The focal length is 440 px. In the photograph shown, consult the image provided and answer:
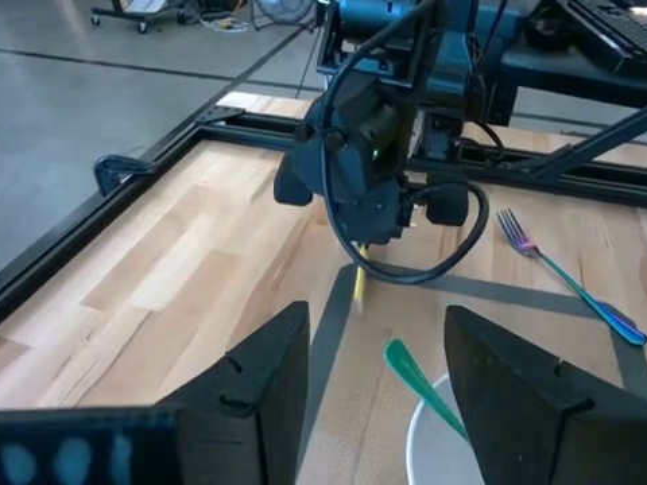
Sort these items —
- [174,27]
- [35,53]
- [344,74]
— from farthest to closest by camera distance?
[174,27], [35,53], [344,74]

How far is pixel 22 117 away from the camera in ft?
8.80

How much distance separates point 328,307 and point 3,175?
2432 millimetres

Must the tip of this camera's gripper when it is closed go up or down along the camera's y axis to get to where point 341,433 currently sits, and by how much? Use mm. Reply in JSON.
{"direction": "down", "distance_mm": 127}

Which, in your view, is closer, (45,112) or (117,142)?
(117,142)

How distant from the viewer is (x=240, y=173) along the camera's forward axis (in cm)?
61.6

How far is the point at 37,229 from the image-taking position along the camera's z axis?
1903mm

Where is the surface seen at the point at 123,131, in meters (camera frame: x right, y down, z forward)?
(-1.148, -0.639, 2.554)

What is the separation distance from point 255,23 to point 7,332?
13.932 ft

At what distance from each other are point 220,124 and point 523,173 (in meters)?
0.45

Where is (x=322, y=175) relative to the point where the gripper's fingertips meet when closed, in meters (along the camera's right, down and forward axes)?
(-0.015, -0.068, 0.207)

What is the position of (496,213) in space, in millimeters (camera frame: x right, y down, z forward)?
(218, -36, 539)

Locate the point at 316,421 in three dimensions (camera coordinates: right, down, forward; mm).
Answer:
(-6, 141, 343)

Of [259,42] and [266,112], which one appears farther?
[259,42]

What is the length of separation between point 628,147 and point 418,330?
19.92 inches

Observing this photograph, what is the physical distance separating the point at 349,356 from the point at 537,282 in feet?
0.72

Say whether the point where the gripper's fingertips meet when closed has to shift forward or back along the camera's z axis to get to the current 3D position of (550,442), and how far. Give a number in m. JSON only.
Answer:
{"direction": "back", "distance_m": 0.048}

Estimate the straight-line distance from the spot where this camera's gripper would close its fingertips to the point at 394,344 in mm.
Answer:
171

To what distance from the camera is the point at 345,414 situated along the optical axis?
1.135ft

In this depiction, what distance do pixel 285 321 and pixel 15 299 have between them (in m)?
0.45

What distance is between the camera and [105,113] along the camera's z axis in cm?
273.1

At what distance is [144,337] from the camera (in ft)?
1.34

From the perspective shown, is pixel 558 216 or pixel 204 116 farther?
pixel 204 116

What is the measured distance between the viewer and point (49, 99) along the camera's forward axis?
2.90 metres

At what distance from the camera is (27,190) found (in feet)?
6.96

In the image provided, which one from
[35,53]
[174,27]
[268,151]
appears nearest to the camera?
[268,151]

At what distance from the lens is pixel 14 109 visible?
277.6 centimetres
